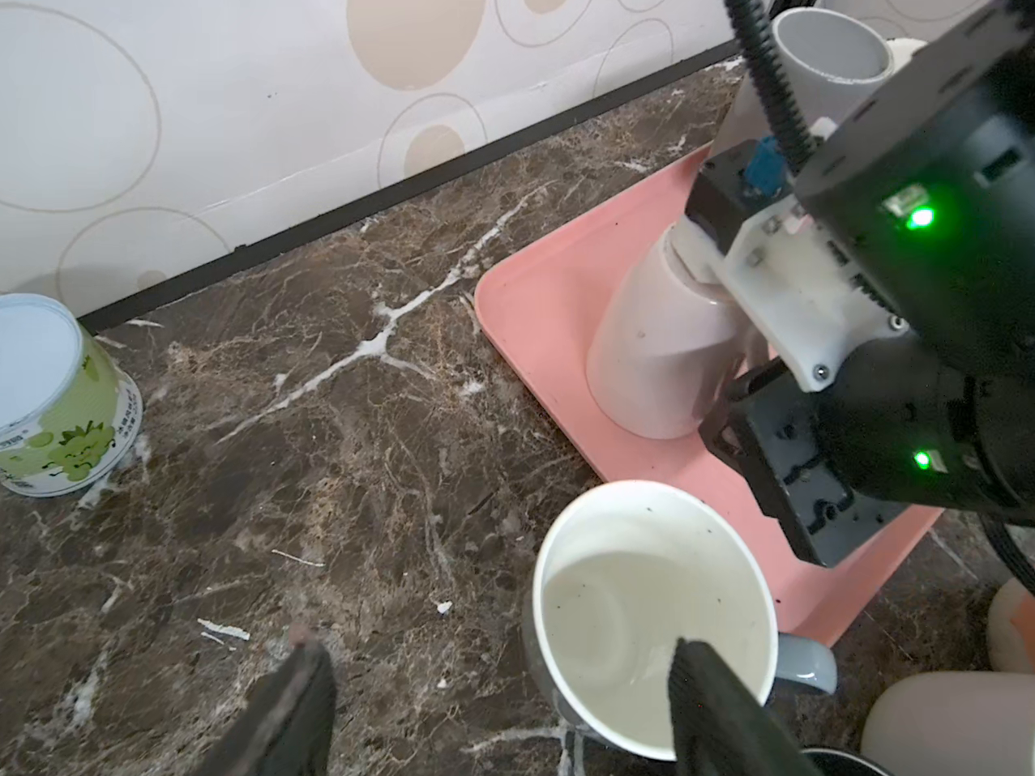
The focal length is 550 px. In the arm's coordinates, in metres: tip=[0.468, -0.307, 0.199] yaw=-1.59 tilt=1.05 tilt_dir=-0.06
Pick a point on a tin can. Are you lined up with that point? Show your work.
Tin can: pixel (17, 390)
Where the gripper would land, going straight down: (471, 723)
Gap right in the picture: about -0.208 m
Gap up in the picture: about 0.117 m
Picture right, in the arm's axes = (cos(yaw), sin(yaw)) = (cos(-1.59), sin(-1.59)) = (-0.019, -1.000)
Picture up, in the arm's axes = (-sin(yaw), cos(yaw)) = (1.000, -0.019)
Move = gap right * picture right + gap up * picture up = -0.208 * (-0.019, -1.000) + 0.117 * (1.000, -0.019) = (0.121, 0.206) m
Goal = tip + move = (0.468, -0.307) + (0.121, 0.206) = (0.589, -0.101) m
Distance to move = sqrt(0.121^2 + 0.206^2) = 0.239 m
Lined up (within 0.02 m)? 0.239 >= 0.02, so no
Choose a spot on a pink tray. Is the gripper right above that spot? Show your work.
Pink tray: pixel (540, 300)
Where the gripper would land, going straight down: (471, 723)
Gap right in the picture: about 0.039 m
Gap up in the picture: about 0.224 m
Picture right, in the arm's axes = (cos(yaw), sin(yaw)) = (cos(-1.59), sin(-1.59)) = (-0.019, -1.000)
Picture up, in the arm's axes = (-sin(yaw), cos(yaw)) = (1.000, -0.019)
Move = gap right * picture right + gap up * picture up = 0.039 * (-0.019, -1.000) + 0.224 * (1.000, -0.019) = (0.223, -0.043) m
Goal = tip + move = (0.468, -0.307) + (0.223, -0.043) = (0.691, -0.350) m
Distance to move = sqrt(0.223^2 + (-0.043)^2) = 0.227 m
Lined up (within 0.02 m)? 0.227 >= 0.02, so no
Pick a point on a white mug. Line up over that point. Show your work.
White mug: pixel (653, 348)
Where the gripper would land, going straight down: (471, 723)
Gap right in the picture: about 0.084 m
Gap up in the picture: about 0.146 m
Picture right, in the arm's axes = (cos(yaw), sin(yaw)) = (cos(-1.59), sin(-1.59)) = (-0.019, -1.000)
Picture up, in the arm's axes = (-sin(yaw), cos(yaw)) = (1.000, -0.019)
Move = gap right * picture right + gap up * picture up = 0.084 * (-0.019, -1.000) + 0.146 * (1.000, -0.019) = (0.144, -0.087) m
Goal = tip + move = (0.468, -0.307) + (0.144, -0.087) = (0.612, -0.394) m
Distance to move = sqrt(0.144^2 + (-0.087)^2) = 0.168 m
Already lined up (within 0.02 m)? 0.168 >= 0.02, so no
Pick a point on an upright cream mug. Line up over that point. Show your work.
Upright cream mug: pixel (649, 617)
Where the gripper would land, going straight down: (471, 723)
Gap right in the picture: about 0.082 m
Gap up in the picture: about 0.039 m
Picture right, in the arm's axes = (cos(yaw), sin(yaw)) = (cos(-1.59), sin(-1.59)) = (-0.019, -1.000)
Picture up, in the arm's axes = (-sin(yaw), cos(yaw)) = (1.000, -0.019)
Move = gap right * picture right + gap up * picture up = 0.082 * (-0.019, -1.000) + 0.039 * (1.000, -0.019) = (0.037, -0.083) m
Goal = tip + move = (0.468, -0.307) + (0.037, -0.083) = (0.505, -0.390) m
Distance to move = sqrt(0.037^2 + (-0.083)^2) = 0.091 m
Already lined up (within 0.02 m)? 0.091 >= 0.02, so no
